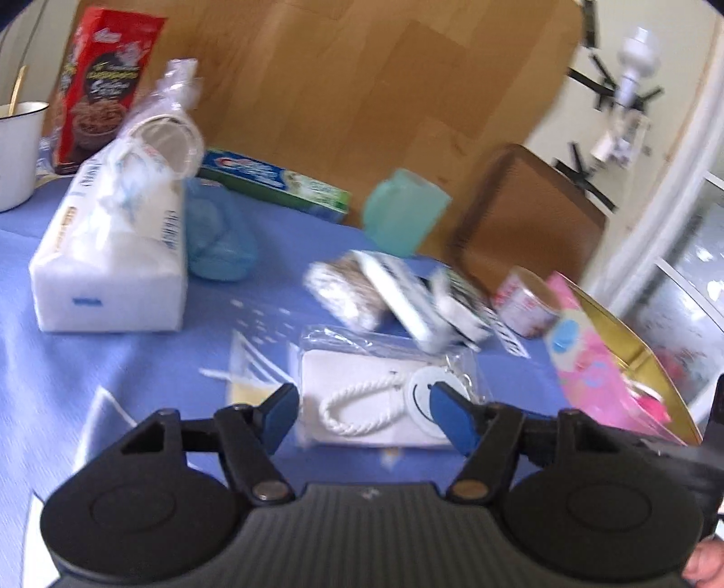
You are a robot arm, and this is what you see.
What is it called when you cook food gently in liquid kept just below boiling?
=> Simmering
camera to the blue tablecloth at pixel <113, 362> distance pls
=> ~13.1 cm.
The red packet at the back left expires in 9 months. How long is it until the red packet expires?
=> 9 months
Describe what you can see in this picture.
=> A black two-fingered gripper reaches towards a clear packet holding a white cord, with boxes, packets, a mug and other household items around it.
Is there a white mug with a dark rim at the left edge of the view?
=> Yes, there is.
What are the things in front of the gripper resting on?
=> They are on a table covered with a blue cloth that has white markings.
